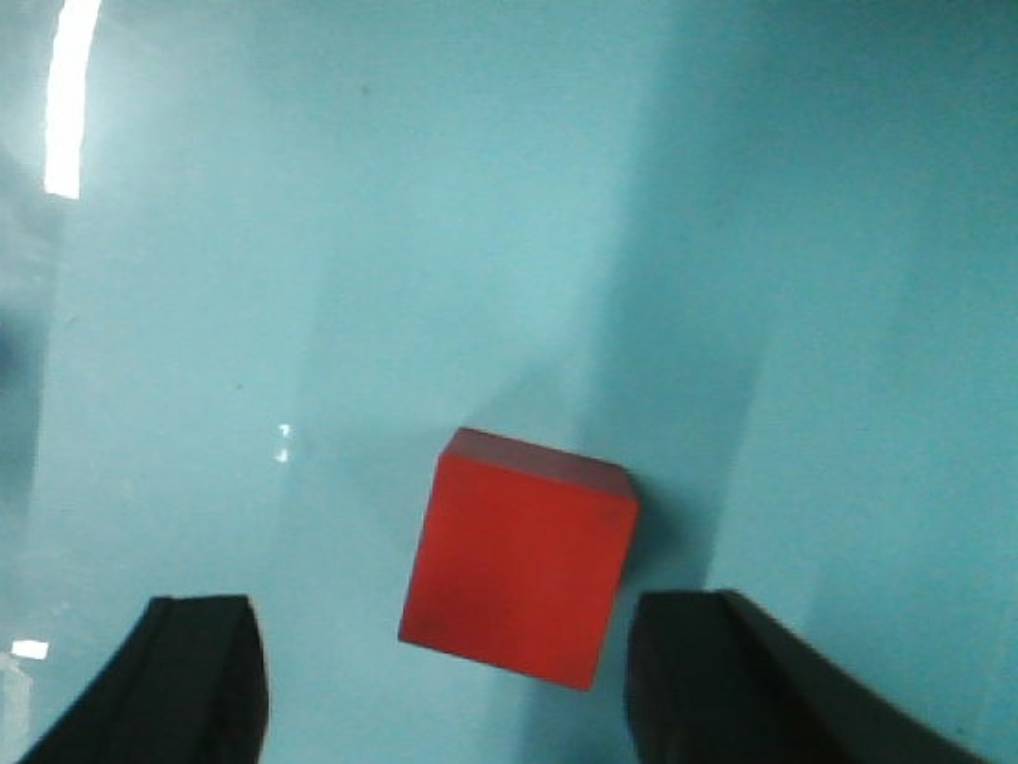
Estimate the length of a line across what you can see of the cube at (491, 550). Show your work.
Actual span ~ 3.4 cm
Endpoints: (422, 533), (617, 581)
Apparent span = sqrt((617 - 422)**2 + (581 - 533)**2) = 201 px
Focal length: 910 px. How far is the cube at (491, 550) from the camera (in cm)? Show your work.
Distance from the camera = focal length * actual span / apparent span = 910 * 3.4 / 201 = 15.4 cm
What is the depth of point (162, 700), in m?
0.091
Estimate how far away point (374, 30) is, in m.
0.186
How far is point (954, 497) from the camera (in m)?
0.182
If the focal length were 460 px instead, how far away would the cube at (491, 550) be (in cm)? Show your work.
Distance from the camera = focal length * actual span / apparent span = 460 * 3.4 / 201 = 7.8 cm
